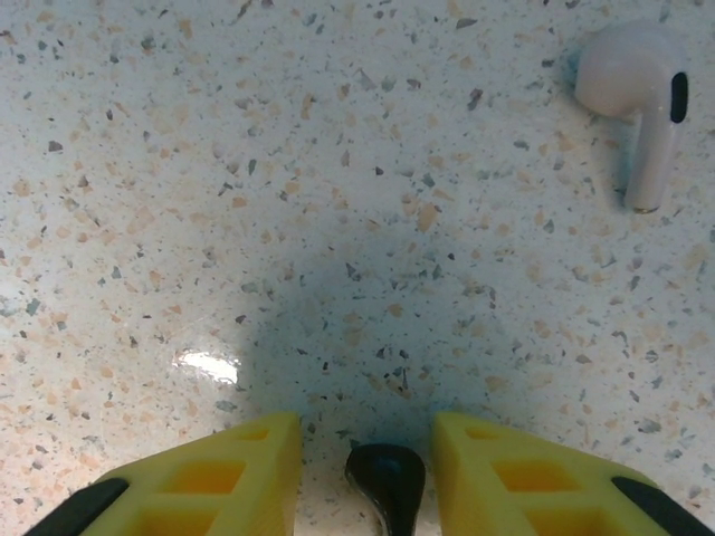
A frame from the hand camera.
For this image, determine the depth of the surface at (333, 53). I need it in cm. 8.5
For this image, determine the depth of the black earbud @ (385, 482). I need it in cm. 8.6
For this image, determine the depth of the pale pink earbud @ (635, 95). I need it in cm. 7.5
